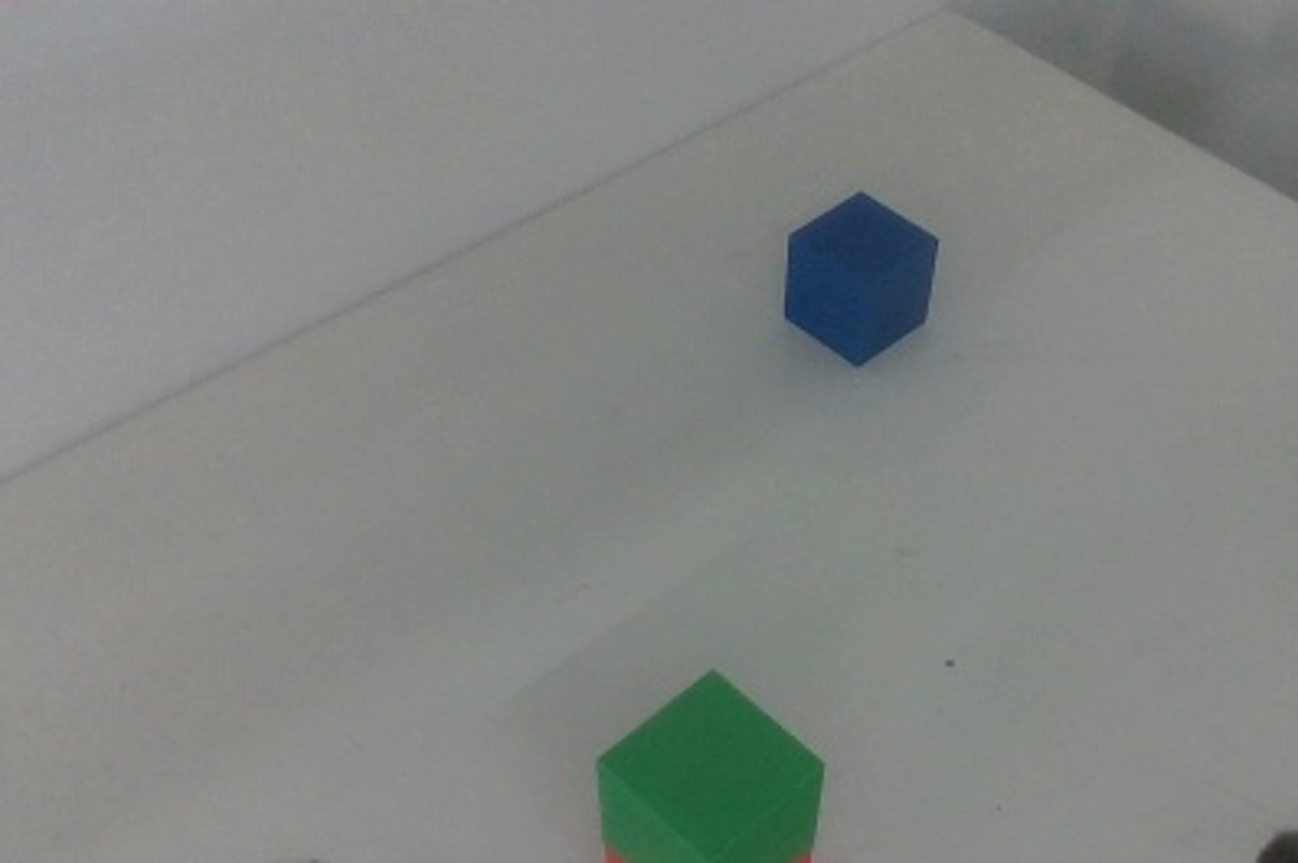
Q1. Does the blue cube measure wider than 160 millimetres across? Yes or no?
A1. No.

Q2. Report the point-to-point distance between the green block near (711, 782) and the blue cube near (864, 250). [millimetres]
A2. 339 millimetres.

